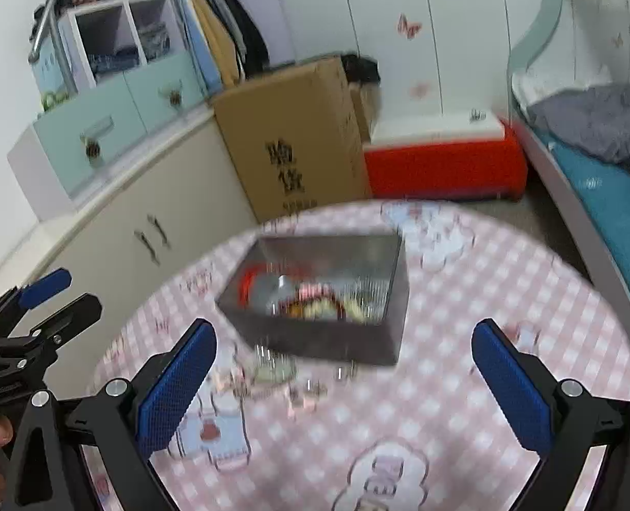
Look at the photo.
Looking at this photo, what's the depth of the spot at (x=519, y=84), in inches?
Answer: Approx. 43.9 inches.
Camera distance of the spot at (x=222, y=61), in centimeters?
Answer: Approx. 108.4 centimeters.
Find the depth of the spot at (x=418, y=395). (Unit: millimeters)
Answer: Approx. 210 millimeters.
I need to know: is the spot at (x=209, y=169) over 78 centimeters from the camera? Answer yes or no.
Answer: Yes.
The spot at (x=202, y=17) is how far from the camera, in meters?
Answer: Approx. 0.962 meters.
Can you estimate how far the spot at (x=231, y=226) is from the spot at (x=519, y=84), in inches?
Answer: Approx. 57.7 inches.
